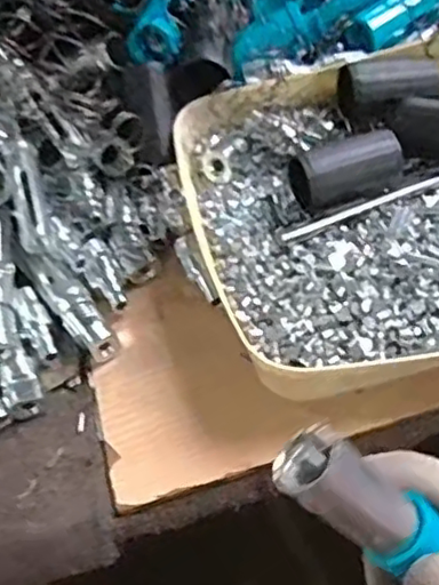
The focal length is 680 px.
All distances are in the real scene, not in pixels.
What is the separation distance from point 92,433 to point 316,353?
14.2 cm

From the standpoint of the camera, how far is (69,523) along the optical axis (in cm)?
37.5

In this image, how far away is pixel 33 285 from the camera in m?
0.455

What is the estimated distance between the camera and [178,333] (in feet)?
1.409

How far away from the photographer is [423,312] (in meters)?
0.353

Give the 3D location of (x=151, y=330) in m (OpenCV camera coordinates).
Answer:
(-0.040, 0.026, 0.434)

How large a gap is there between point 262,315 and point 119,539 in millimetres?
149

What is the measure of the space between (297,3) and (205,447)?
0.314 meters

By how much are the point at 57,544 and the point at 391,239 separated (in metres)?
0.252

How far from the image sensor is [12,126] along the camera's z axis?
18.72 inches

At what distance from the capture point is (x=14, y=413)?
413mm

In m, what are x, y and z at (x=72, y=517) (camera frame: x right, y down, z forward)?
(-0.079, 0.124, 0.376)

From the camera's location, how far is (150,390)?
16.15 inches

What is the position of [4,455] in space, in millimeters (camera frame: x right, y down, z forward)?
(-122, 97, 409)

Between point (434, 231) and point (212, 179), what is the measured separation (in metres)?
0.142

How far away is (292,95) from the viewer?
47.1 cm

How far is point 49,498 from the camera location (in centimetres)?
38.6
